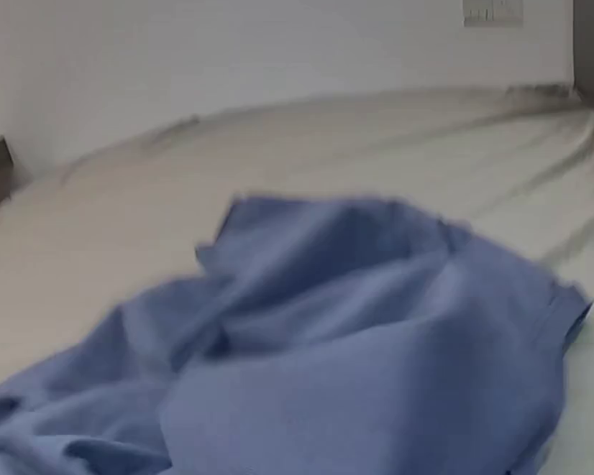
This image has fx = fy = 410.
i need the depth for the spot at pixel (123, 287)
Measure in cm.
47.6 cm
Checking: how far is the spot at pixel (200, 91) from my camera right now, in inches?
54.5 in
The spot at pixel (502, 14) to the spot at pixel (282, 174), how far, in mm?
927 mm
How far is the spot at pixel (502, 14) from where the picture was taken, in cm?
104.4 cm
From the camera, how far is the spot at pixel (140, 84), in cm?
140.8 cm
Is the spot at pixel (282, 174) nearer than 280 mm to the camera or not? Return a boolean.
false
